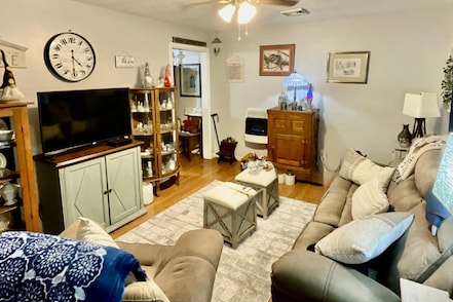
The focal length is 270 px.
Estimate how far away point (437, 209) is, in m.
1.546
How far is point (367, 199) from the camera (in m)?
2.020
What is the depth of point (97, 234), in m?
1.281
